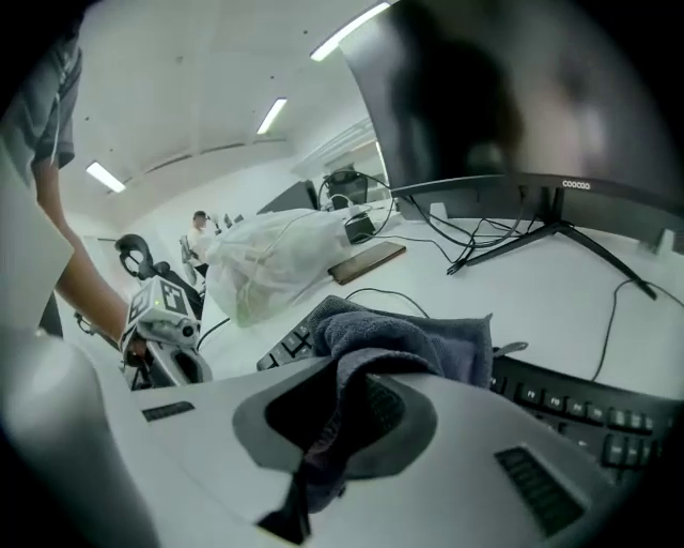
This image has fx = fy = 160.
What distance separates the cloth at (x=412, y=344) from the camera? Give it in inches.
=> approximately 3.4 in
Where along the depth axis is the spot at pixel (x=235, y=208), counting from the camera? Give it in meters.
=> approximately 3.370 m
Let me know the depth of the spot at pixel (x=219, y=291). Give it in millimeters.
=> approximately 258 mm
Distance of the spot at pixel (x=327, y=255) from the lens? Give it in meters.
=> approximately 0.326 m
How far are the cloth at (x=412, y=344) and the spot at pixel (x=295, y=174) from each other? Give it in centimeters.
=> approximately 525.6 cm
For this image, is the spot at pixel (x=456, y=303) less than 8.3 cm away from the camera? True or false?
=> false
